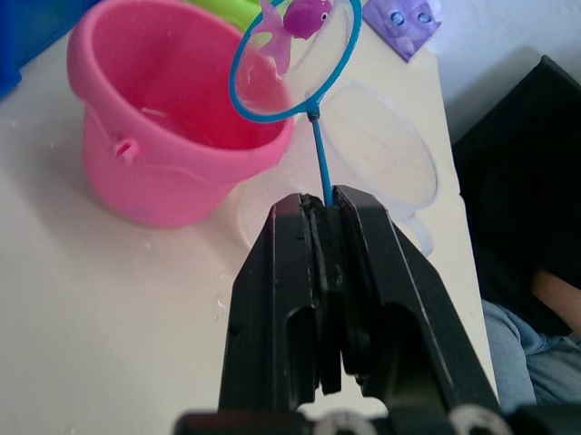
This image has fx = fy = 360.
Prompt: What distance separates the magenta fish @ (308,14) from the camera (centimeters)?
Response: Maybe 16.2 centimeters.

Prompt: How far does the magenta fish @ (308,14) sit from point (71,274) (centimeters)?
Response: Just about 17.9 centimeters.

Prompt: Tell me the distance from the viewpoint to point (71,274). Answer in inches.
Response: Estimated at 7.4 inches.

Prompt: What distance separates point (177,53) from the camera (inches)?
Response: Depth: 8.1 inches.

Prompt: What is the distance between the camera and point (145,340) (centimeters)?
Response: The depth is 19.2 centimeters.

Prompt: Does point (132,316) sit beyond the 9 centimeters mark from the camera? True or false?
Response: True.

